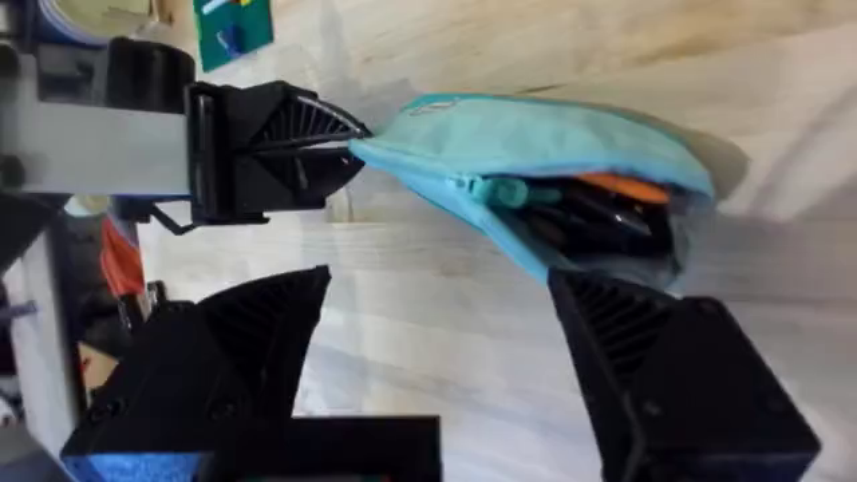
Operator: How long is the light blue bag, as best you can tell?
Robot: 19.5 cm
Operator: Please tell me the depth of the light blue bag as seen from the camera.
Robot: 28.6 cm
